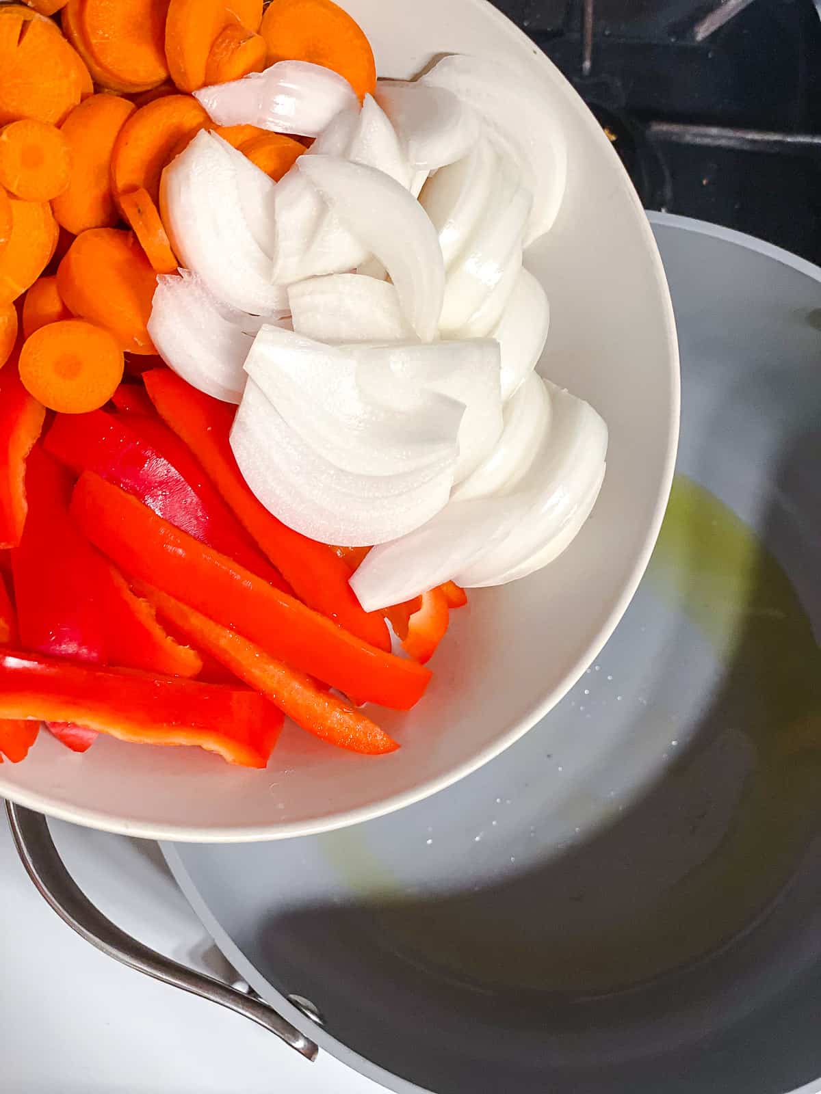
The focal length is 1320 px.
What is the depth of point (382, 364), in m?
0.29
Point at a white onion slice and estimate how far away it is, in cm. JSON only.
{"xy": [328, 485], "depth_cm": 29.5}
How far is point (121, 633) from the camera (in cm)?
30.2
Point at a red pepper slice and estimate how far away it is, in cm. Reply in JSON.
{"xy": [239, 596], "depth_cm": 29.8}
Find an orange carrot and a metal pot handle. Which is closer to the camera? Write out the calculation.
Orange carrot: at (91, 163), depth ≈ 29.2 cm
Metal pot handle: at (124, 943), depth ≈ 34.7 cm
Depths: 29.2 < 34.7
Answer: orange carrot
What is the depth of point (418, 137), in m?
0.30
